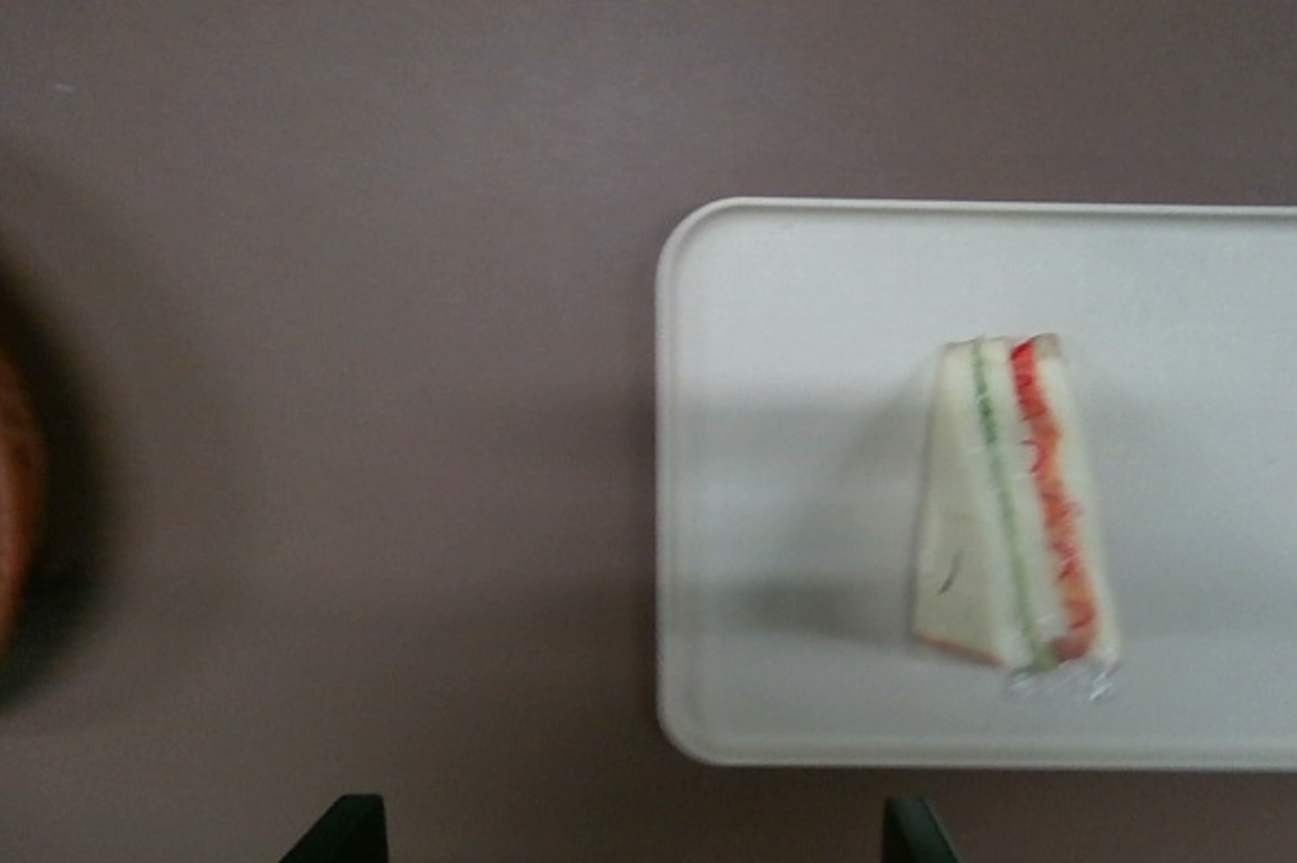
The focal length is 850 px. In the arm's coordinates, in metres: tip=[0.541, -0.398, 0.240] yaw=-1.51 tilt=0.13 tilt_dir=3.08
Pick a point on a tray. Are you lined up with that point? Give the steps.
Tray: pixel (743, 485)
Where the gripper would land: (683, 501)
Offset right in the picture ~ 0.027 m
Offset up in the picture ~ 0.007 m
Picture right, in the arm's axes = (cos(yaw), sin(yaw)) = (cos(-1.51), sin(-1.51)) = (0.061, -0.998)
Picture up, in the arm's axes = (-sin(yaw), cos(yaw)) = (0.998, 0.061)
Move = offset right * picture right + offset up * picture up = 0.027 * (0.061, -0.998) + 0.007 * (0.998, 0.061) = (0.009, -0.027) m
New position = tip + move = (0.541, -0.398) + (0.009, -0.027) = (0.550, -0.425) m
Length of the move = sqrt(0.009**2 + (-0.027)**2) = 0.028 m
Lined up (within 0.02 m)? 0.028 >= 0.02, so no
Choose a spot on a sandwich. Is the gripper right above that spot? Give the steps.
Sandwich: pixel (1011, 511)
Where the gripper would land: (683, 501)
Offset right in the picture ~ 0.126 m
Offset up in the picture ~ 0.012 m
Picture right, in the arm's axes = (cos(yaw), sin(yaw)) = (cos(-1.51), sin(-1.51)) = (0.061, -0.998)
Picture up, in the arm's axes = (-sin(yaw), cos(yaw)) = (0.998, 0.061)
Move = offset right * picture right + offset up * picture up = 0.126 * (0.061, -0.998) + 0.012 * (0.998, 0.061) = (0.020, -0.125) m
New position = tip + move = (0.541, -0.398) + (0.020, -0.125) = (0.561, -0.523) m
Length of the move = sqrt(0.020**2 + (-0.125)**2) = 0.127 m
Lined up (within 0.02 m)? 0.127 >= 0.02, so no
